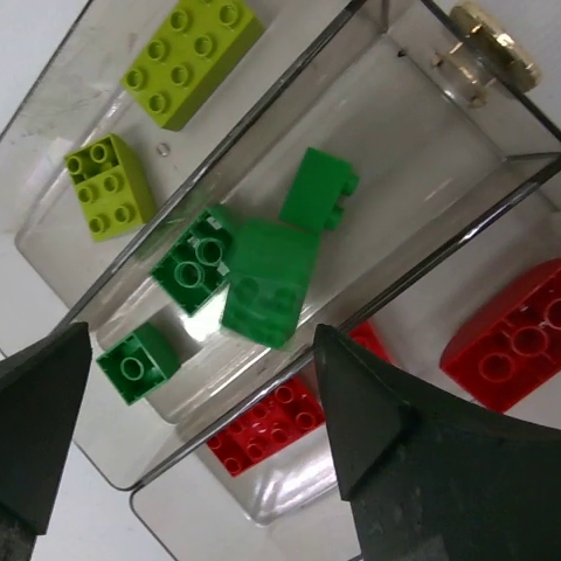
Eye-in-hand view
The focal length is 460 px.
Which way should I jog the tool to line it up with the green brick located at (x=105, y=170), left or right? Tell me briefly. It's left for the green brick located at (x=105, y=170).
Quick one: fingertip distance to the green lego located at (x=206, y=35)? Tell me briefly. The gap is 13 centimeters.
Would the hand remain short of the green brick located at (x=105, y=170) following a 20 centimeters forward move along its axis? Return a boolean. false
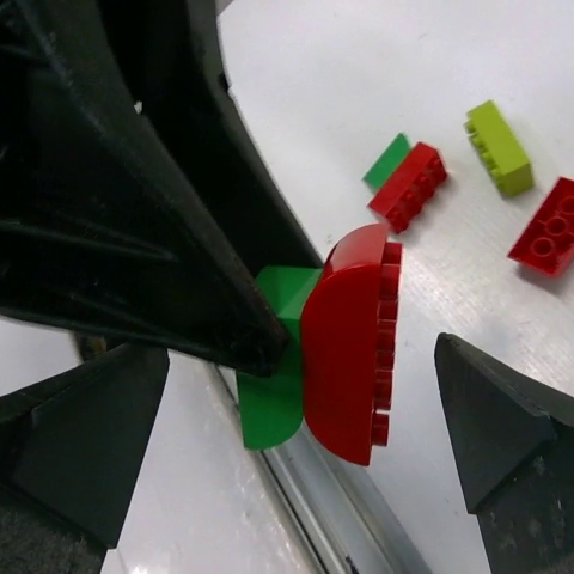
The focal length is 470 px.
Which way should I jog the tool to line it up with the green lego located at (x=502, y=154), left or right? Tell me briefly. It's right for the green lego located at (x=502, y=154).
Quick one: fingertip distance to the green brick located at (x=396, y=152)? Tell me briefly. The gap is 25 centimeters.
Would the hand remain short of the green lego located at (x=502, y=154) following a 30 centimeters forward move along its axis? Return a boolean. false
